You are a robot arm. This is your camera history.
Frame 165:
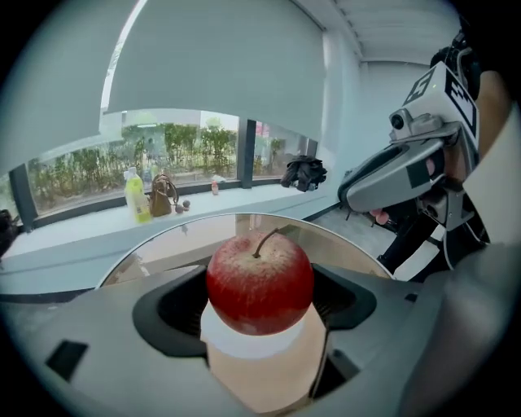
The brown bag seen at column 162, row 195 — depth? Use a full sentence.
From the lens, the brown bag seen at column 162, row 195 is about 48.3 centimeters away.
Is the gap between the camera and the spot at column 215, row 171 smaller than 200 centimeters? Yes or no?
Yes
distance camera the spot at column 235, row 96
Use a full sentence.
The spot at column 235, row 96 appears at a camera distance of 67.1 centimeters.
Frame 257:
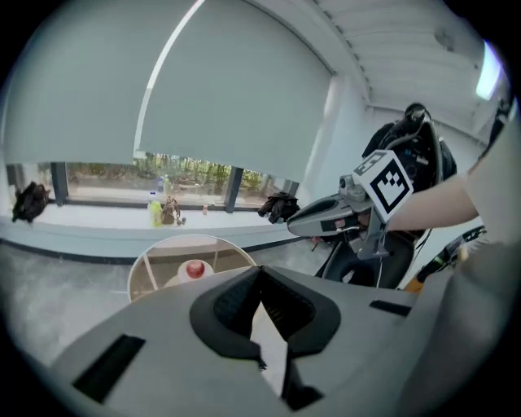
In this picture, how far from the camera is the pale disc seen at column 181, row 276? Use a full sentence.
The pale disc seen at column 181, row 276 appears at a camera distance of 49.0 centimeters.
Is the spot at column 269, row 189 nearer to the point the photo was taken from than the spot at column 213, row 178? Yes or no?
No
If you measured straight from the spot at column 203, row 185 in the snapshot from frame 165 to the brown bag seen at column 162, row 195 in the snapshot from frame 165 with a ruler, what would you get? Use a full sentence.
Measured point to point, the spot at column 203, row 185 in the snapshot from frame 165 and the brown bag seen at column 162, row 195 in the snapshot from frame 165 are 42.5 centimeters apart.
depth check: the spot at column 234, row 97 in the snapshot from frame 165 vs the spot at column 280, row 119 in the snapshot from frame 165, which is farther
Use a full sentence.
Between the spot at column 234, row 97 in the snapshot from frame 165 and the spot at column 280, row 119 in the snapshot from frame 165, the greater distance from the camera belongs to the spot at column 280, row 119 in the snapshot from frame 165.
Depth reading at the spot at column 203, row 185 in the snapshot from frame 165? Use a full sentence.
The camera is separated from the spot at column 203, row 185 in the snapshot from frame 165 by 89.1 centimeters.
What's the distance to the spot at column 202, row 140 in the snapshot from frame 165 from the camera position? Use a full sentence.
The camera sees the spot at column 202, row 140 in the snapshot from frame 165 at a depth of 83.9 centimeters.
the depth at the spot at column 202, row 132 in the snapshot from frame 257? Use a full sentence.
The spot at column 202, row 132 in the snapshot from frame 257 appears at a camera distance of 91.0 centimeters.
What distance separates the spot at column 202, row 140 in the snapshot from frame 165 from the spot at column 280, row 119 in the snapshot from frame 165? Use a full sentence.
The vector from the spot at column 202, row 140 in the snapshot from frame 165 to the spot at column 280, row 119 in the snapshot from frame 165 has a length of 70.8 centimeters.
